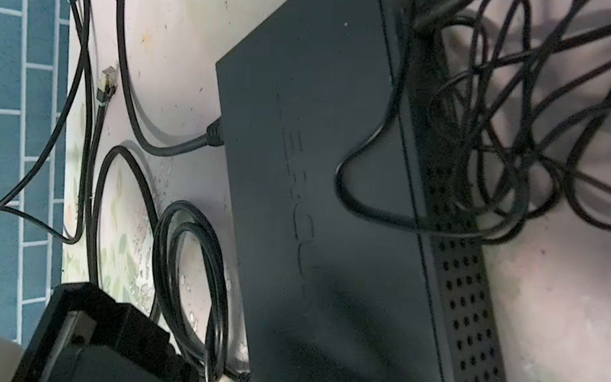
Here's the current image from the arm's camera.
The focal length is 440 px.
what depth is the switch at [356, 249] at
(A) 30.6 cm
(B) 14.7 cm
(B)

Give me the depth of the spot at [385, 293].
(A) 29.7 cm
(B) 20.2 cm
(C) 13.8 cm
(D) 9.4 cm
(C)

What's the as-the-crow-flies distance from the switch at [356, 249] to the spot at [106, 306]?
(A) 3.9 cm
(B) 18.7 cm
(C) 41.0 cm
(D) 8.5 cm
(D)

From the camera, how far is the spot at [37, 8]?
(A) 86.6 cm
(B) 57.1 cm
(B)

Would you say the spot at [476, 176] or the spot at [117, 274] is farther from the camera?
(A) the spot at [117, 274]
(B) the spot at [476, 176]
(A)

